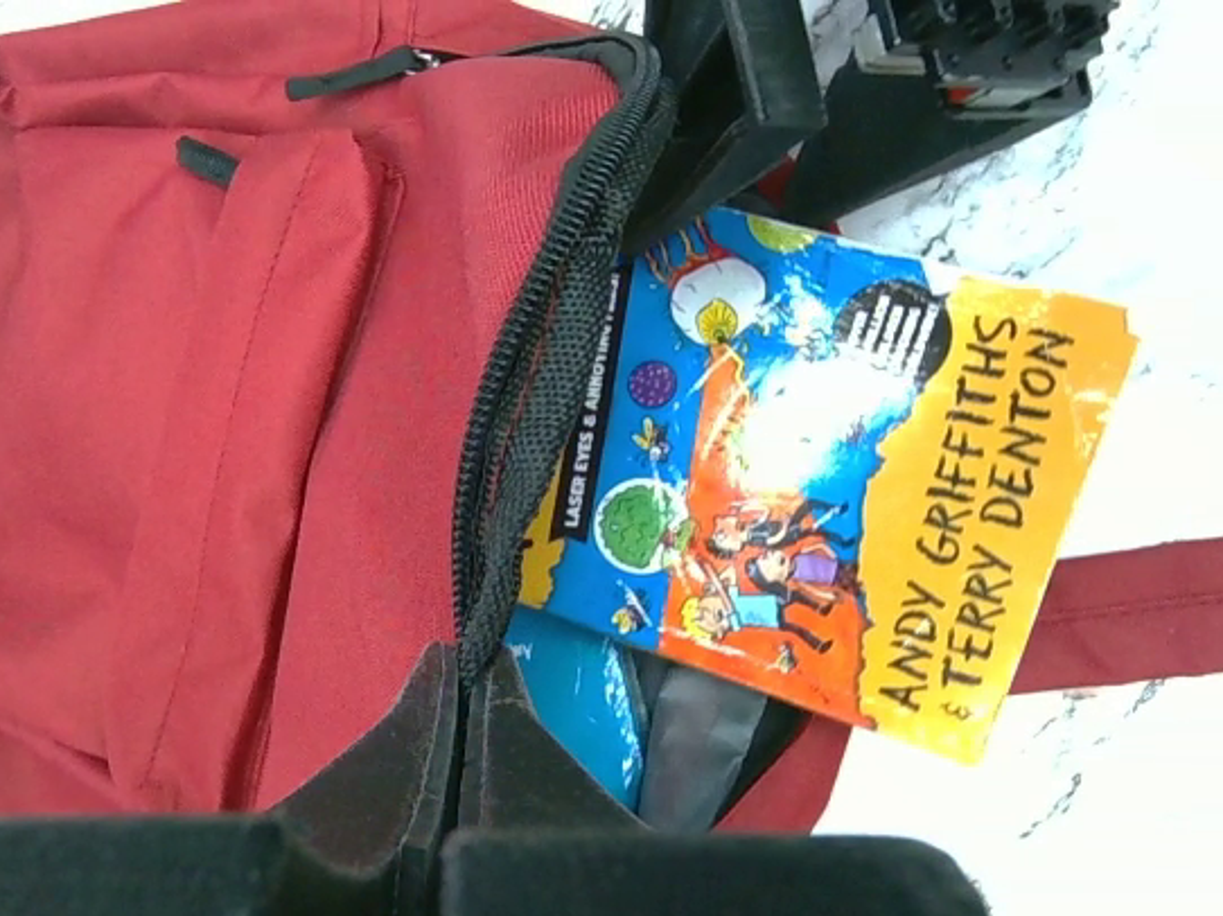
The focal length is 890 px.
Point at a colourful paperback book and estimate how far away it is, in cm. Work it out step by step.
Position in the image: (833, 441)
Edge pixels: (748, 685), (895, 256)
Apparent size = sqrt((895 - 748)**2 + (685 - 256)**2) = 453 px
Actual size ~ 12.9 cm
Distance from the camera = focal length * actual size / apparent size = 890 * 12.9 / 453 = 25.3 cm
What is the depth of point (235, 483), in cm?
29.1
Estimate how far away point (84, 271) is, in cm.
35.2
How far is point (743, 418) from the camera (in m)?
0.258
